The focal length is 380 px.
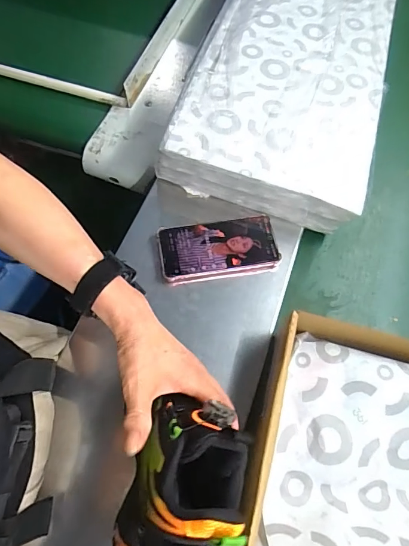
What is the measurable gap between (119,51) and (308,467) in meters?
0.87

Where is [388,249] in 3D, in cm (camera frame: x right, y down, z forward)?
(29.0, -3.7, 59.6)

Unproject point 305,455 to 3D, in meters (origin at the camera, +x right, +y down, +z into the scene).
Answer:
(0.105, 0.188, 0.411)

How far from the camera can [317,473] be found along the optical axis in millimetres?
412

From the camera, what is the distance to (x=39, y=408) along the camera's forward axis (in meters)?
0.38

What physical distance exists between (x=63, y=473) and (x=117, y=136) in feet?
1.80

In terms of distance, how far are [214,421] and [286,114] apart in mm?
444

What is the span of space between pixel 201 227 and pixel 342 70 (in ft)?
1.19

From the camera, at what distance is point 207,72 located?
58.8 cm

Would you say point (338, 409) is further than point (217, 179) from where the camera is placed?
No

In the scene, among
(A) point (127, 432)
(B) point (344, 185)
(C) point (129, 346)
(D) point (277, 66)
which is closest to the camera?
(A) point (127, 432)

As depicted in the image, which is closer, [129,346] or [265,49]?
[129,346]

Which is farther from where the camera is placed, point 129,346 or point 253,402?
point 253,402

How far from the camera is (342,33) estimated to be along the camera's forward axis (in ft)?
2.16

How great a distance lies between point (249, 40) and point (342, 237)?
36.8cm

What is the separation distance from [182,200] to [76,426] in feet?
1.15

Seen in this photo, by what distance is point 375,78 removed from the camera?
0.61 metres

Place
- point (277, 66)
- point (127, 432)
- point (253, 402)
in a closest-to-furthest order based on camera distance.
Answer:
point (127, 432) < point (253, 402) < point (277, 66)

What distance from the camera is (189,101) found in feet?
1.83

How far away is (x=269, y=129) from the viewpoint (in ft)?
1.79

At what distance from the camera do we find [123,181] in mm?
711

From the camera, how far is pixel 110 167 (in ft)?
2.29

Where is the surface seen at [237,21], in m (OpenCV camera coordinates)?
(0.058, -0.437, 0.639)
